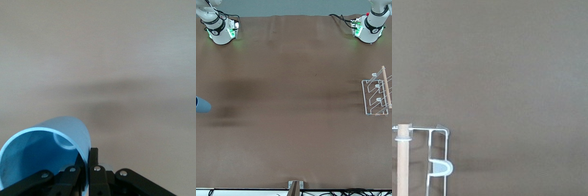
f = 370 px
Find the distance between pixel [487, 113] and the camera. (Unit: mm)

619mm

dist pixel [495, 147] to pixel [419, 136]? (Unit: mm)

128mm

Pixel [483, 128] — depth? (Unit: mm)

618mm

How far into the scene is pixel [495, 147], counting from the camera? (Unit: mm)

621mm

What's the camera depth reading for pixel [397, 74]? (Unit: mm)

594mm

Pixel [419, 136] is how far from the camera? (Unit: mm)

597mm

